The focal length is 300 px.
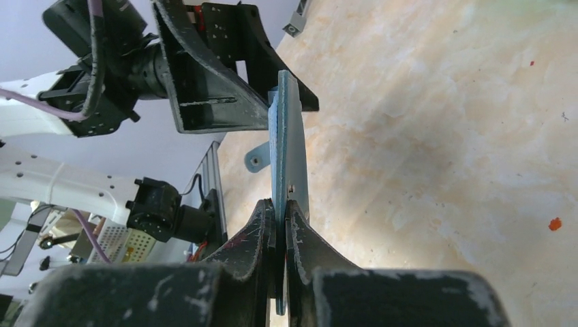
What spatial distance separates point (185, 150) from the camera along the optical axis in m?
0.809

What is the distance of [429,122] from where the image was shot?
0.807 feet

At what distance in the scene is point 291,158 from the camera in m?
0.142

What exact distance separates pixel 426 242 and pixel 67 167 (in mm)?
495

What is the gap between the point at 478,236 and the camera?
0.603ft

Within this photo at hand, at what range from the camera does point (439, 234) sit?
0.204 m

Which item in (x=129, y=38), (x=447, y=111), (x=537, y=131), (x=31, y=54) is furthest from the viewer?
(x=31, y=54)

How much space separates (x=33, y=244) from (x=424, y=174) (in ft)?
3.047

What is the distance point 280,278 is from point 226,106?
0.484 ft

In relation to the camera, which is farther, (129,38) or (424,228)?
(129,38)

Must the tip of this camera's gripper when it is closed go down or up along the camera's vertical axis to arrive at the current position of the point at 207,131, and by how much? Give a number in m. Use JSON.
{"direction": "up", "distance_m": 0.048}

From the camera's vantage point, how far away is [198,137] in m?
0.799

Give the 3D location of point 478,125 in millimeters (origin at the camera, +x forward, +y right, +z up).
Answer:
(210, 136, 29)

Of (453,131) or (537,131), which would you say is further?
(453,131)

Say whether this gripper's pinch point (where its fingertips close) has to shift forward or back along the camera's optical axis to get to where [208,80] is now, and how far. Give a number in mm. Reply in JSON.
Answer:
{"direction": "forward", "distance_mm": 74}

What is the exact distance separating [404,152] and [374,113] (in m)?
0.069

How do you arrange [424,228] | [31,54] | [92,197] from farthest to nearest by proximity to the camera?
[31,54]
[92,197]
[424,228]

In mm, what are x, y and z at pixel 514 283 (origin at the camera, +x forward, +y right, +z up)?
(160, 124, -65)

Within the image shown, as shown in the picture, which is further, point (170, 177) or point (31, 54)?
point (170, 177)

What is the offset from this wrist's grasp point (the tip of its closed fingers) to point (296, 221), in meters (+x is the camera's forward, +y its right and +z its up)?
(-0.039, 0.007, -0.001)

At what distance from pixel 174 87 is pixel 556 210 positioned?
0.255 m

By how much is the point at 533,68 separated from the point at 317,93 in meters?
0.269

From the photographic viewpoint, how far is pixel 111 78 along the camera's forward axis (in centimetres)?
28.8

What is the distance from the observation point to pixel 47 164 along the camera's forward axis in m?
0.428

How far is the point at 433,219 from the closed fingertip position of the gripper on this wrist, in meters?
0.127

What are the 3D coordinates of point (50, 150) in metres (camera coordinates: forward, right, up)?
(0.707, -0.579, 0.035)

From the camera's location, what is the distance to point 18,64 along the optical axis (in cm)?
60.5
